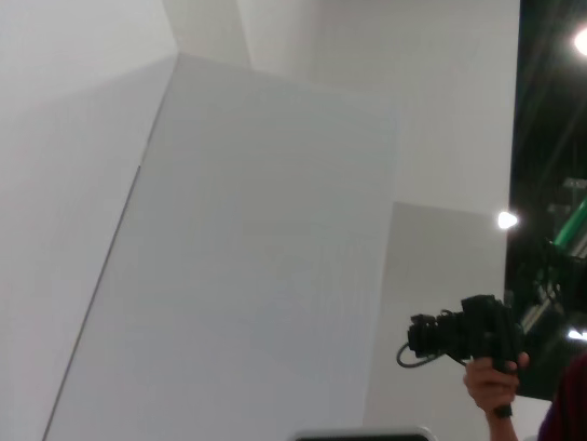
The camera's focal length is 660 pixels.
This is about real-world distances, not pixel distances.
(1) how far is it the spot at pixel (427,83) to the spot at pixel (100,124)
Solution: Roughly 60.5 inches.
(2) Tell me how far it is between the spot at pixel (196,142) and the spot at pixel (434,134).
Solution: Roughly 49.3 inches.
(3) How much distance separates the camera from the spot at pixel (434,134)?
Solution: Roughly 82.2 inches.
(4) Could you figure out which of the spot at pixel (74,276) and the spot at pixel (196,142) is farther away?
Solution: The spot at pixel (196,142).
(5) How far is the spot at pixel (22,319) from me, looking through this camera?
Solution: Roughly 28.7 inches.
